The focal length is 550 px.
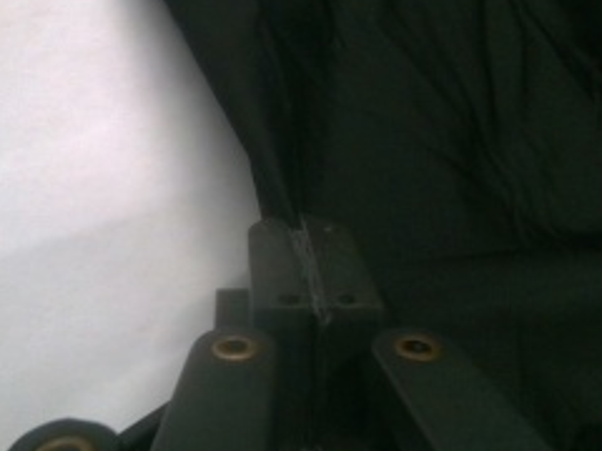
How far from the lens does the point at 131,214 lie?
0.12 m

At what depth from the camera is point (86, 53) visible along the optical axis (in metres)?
0.12

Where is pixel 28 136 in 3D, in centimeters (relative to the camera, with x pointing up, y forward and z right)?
(1.9, 11.1, -5.9)

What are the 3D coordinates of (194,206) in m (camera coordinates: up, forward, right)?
(0.004, 0.123, -0.025)

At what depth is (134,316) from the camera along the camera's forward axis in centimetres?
11.0

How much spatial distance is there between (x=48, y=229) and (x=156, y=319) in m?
0.03

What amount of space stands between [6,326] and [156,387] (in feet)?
0.10

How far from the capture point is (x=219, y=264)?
0.12 metres

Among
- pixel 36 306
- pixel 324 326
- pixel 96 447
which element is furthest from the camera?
pixel 36 306

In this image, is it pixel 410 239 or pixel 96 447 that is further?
pixel 410 239

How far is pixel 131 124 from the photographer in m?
0.12

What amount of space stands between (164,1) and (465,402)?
11.3 centimetres

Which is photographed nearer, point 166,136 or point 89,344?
point 89,344

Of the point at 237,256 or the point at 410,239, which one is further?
the point at 410,239

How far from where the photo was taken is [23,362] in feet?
0.32

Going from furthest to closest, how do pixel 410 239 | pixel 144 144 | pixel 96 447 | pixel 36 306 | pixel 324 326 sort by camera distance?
pixel 410 239
pixel 144 144
pixel 36 306
pixel 324 326
pixel 96 447

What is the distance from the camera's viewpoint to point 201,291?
118 millimetres

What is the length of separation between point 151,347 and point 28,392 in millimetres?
25

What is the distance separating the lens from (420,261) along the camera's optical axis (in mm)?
148

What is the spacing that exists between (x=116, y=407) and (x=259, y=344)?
0.156 ft

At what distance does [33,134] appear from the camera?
4.41 inches

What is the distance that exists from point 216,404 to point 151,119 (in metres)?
0.08

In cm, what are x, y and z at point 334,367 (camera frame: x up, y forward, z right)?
(-2.0, 7.8, 0.5)
